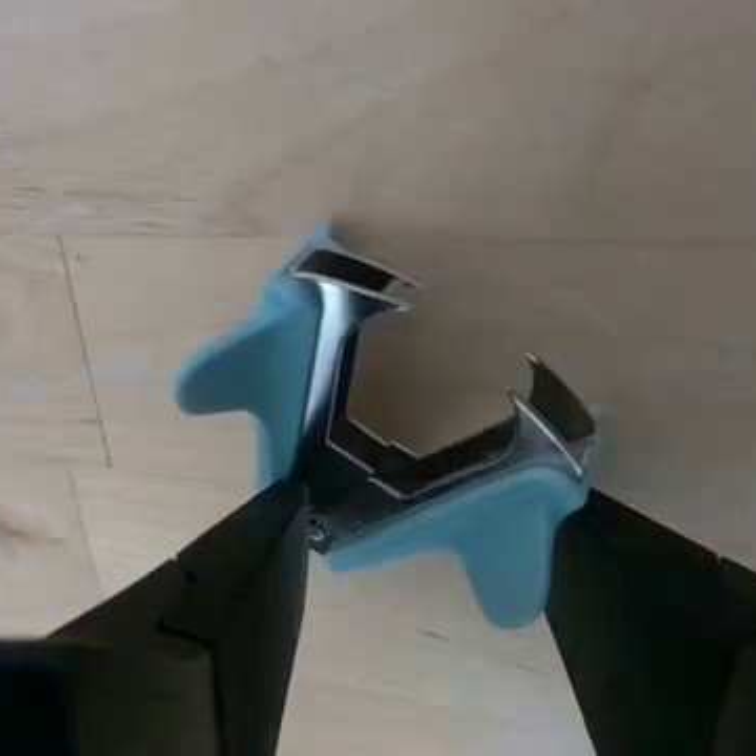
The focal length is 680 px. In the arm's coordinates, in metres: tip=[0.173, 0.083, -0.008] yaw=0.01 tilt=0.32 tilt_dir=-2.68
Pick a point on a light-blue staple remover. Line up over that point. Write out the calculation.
Light-blue staple remover: at (391, 450)
Spot straight below the gripper: (415, 497)
Error right in the picture ≈ -0.004 m
Error up in the picture ≈ 0.010 m
Picture right, in the arm's axes = (cos(yaw), sin(yaw)) = (cos(0.01), sin(0.01)) = (1.000, 0.010)
Picture up, in the arm's axes = (-sin(yaw), cos(yaw)) = (-0.010, 1.000)
Move = error right * picture right + error up * picture up = -0.004 * (1.000, 0.010) + 0.010 * (-0.010, 1.000) = (-0.004, 0.010) m
New position = tip + move = (0.173, 0.083) + (-0.004, 0.010) = (0.169, 0.093) m
Distance to move = sqrt((-0.004)^2 + 0.010^2) = 0.011 m
Lined up already (within 0.02 m)? 0.011 < 0.02, so yes
